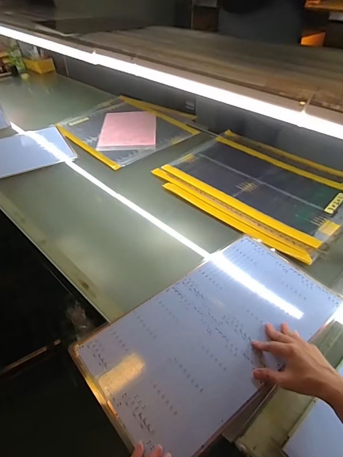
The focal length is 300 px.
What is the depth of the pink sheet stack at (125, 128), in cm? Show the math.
Edges: (100, 132), (156, 130)
True span ≈ 22.4 cm
Span in the image = √((156 − 100)² + (132 − 130)²) = 56 px
Depth = focal length × true span / span in the image = 300 × 22.4 / 56 = 120.0 cm
